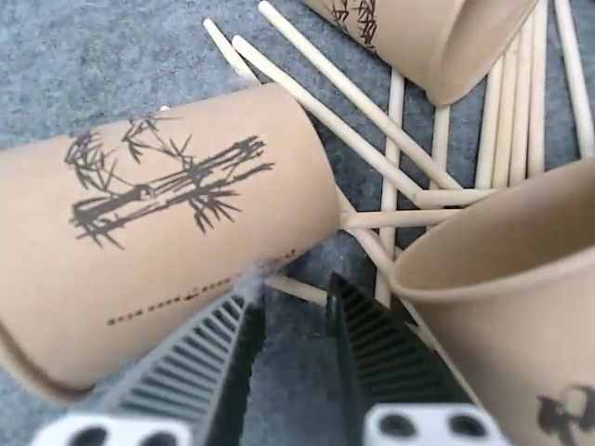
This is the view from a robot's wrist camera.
In this picture, how far from the camera is the spot at 110,279 in centimeters? A rough figure will do.
Answer: Close to 10 centimetres.
In this picture, how far from the camera is the spot at 501,178 in centimeters? A rough figure will do.
Answer: Close to 16 centimetres.
In this picture, how far from the camera is the spot at 183,99 in centimeters? A rough figure will do.
Answer: Close to 18 centimetres.
In this picture, how far from the camera is the spot at 416,32 in centimeters? A rough figure will do.
Answer: Close to 13 centimetres.
In this picture, how far from the camera is the spot at 411,338 in centimeters? A rough figure will do.
Answer: Close to 10 centimetres.
In this picture, how far from the camera is the spot at 432,413 in centimeters? A rough figure will do.
Answer: Close to 7 centimetres.
Give the 3D distance separating the spot at 501,178 and the spot at 416,32. In centimeters, please. A rough figure will do.
Answer: Close to 7 centimetres.
